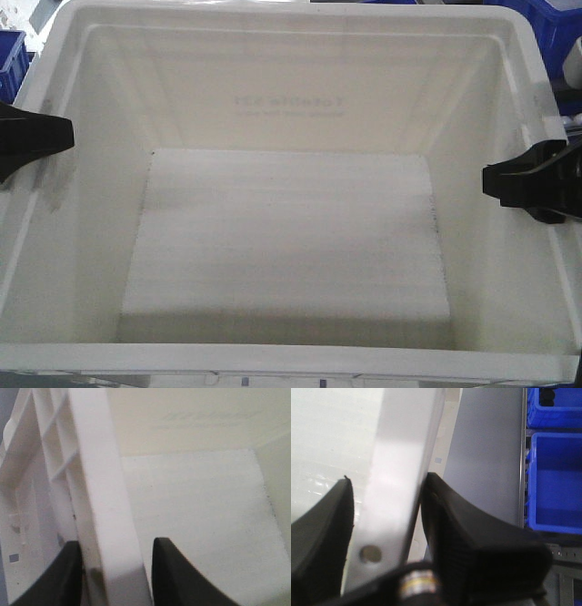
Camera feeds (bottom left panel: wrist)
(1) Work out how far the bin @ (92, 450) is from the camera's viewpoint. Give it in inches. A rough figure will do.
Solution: 4 inches.
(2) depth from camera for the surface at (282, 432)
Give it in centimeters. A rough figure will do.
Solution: 45 centimeters.
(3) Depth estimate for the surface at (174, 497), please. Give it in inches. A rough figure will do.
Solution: 16 inches.
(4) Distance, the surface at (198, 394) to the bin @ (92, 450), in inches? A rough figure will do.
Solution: 8 inches.
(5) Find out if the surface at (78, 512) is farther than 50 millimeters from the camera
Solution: Yes.
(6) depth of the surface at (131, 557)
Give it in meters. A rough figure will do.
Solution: 0.10 meters.
